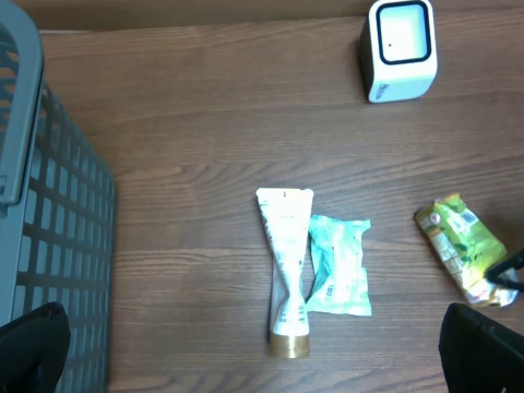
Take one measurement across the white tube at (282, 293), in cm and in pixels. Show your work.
True size ≈ 20.8 cm
Opposite edges: (281, 356), (285, 189)
Size in the image = √((285 − 281)² + (356 − 189)²) = 167 px
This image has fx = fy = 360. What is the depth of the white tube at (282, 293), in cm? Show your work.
Distance = focal length × true size ÷ size in the image = 360 × 20.8 ÷ 167 = 44.8 cm
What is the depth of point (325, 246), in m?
0.458
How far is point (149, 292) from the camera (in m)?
0.482
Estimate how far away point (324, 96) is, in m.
0.548
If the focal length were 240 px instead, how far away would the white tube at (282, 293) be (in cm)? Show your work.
Distance = focal length × true size ÷ size in the image = 240 × 20.8 ÷ 167 = 29.9 cm
